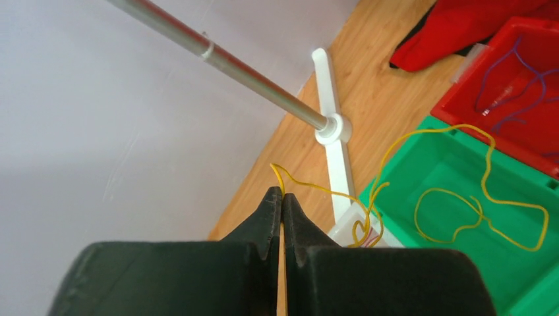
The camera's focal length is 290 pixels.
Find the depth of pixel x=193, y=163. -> 54.5 centimeters
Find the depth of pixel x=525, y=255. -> 27.2 centimeters
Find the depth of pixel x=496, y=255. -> 28.6 centimeters
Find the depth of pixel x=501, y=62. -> 29.4 centimeters
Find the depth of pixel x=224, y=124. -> 53.8 centimeters
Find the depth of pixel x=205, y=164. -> 55.9 centimeters
